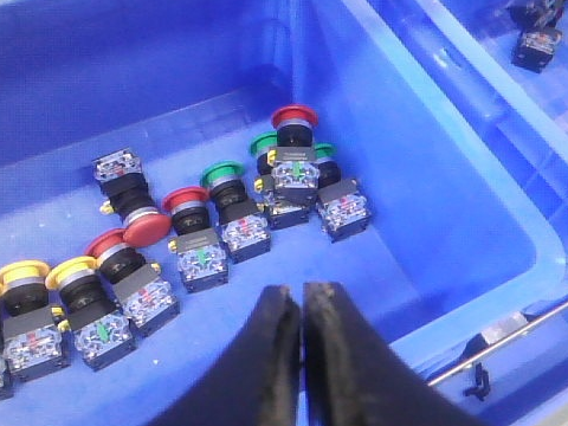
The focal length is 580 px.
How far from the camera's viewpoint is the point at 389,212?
17.62 inches

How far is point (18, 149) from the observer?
18.98 inches

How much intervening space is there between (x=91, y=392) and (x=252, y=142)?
226mm

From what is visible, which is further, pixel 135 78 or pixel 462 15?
pixel 462 15

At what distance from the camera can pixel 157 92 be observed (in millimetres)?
504

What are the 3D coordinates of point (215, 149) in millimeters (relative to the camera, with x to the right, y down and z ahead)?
(-61, -57, 519)

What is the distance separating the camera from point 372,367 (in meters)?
0.088

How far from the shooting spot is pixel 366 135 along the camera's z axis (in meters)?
0.434

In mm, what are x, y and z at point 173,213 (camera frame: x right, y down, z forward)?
(-87, 0, 459)

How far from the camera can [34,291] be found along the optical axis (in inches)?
16.42

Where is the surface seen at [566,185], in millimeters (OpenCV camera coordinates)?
(167, -17, 341)

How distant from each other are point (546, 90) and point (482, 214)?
1.029 ft

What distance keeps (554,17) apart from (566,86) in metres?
0.071

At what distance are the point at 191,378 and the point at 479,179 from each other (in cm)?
24.2

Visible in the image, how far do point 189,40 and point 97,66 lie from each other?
0.075 meters

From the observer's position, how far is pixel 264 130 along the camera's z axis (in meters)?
0.532

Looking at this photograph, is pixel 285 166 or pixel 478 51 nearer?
pixel 478 51

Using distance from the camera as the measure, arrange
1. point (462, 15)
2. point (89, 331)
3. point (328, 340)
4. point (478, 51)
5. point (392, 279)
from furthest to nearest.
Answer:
point (462, 15) > point (392, 279) > point (89, 331) > point (478, 51) > point (328, 340)

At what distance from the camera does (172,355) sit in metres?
0.428

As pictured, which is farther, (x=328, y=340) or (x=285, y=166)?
(x=285, y=166)

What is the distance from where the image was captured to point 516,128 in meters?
0.357

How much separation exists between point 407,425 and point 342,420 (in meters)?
0.013

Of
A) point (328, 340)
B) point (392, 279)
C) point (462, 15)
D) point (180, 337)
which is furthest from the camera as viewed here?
point (462, 15)
